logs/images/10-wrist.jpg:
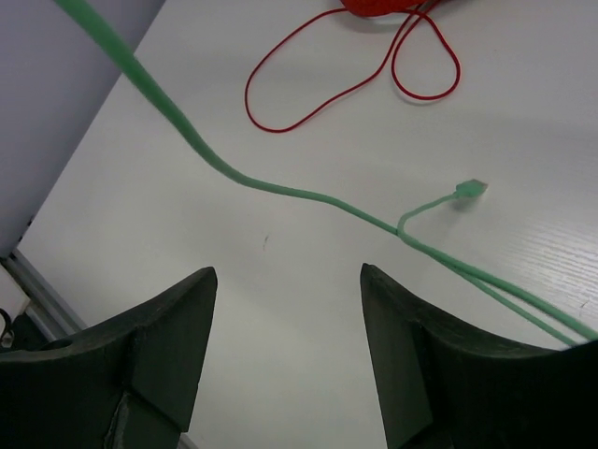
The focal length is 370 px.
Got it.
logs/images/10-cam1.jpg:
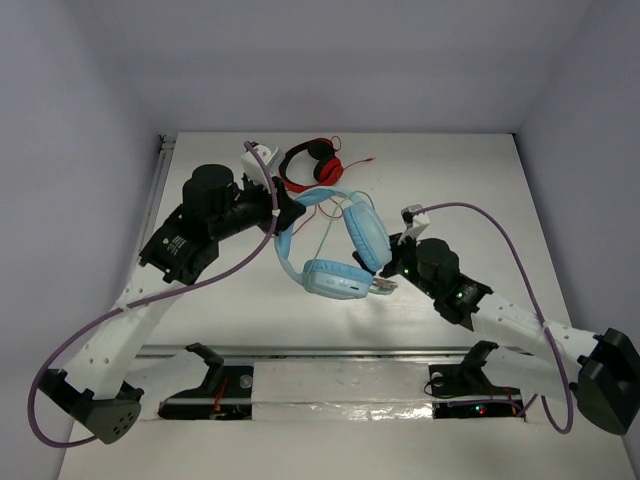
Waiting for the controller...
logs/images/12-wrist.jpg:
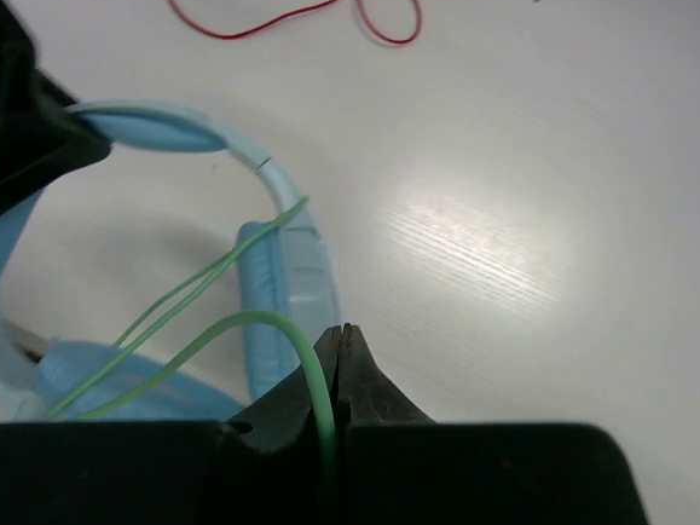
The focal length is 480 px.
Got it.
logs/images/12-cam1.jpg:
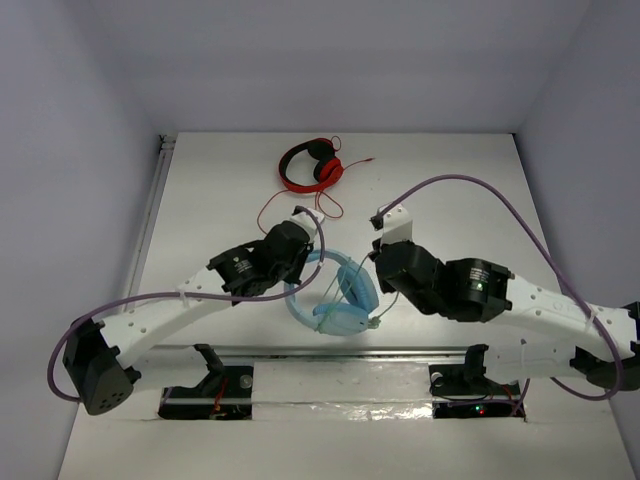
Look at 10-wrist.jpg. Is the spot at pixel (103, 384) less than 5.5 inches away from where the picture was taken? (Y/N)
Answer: Y
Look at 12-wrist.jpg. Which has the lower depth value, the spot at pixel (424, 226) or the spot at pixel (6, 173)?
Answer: The spot at pixel (6, 173)
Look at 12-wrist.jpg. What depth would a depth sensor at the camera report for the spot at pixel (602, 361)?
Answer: 15.6 inches
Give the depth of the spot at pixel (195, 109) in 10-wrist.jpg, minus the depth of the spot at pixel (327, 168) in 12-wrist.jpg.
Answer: 2.5 inches
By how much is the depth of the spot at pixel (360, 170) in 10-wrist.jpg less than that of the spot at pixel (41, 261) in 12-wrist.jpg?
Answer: 2.4 inches
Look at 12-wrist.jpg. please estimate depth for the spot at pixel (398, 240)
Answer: 16.0 inches
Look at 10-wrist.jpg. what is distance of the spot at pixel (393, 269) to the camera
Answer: 11.4 inches
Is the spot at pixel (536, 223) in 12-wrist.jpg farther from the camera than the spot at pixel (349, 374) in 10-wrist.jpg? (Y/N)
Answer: Y
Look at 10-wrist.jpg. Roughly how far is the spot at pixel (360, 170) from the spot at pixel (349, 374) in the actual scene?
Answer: 6.8 inches
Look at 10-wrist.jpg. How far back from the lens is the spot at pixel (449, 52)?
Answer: 13.0 inches
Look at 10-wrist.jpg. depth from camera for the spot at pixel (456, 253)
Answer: 10.7 inches
